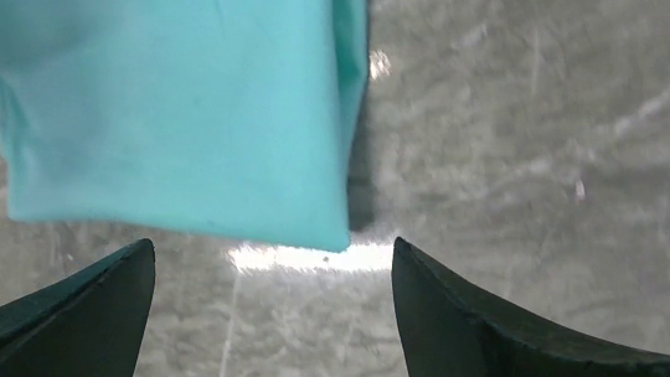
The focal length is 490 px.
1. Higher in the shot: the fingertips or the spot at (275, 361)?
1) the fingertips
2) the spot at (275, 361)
1
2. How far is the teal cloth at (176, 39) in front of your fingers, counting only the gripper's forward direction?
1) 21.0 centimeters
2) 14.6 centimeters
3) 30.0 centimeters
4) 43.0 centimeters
2
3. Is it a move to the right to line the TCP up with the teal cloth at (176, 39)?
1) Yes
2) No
2
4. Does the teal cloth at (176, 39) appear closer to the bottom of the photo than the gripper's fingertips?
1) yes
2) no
2
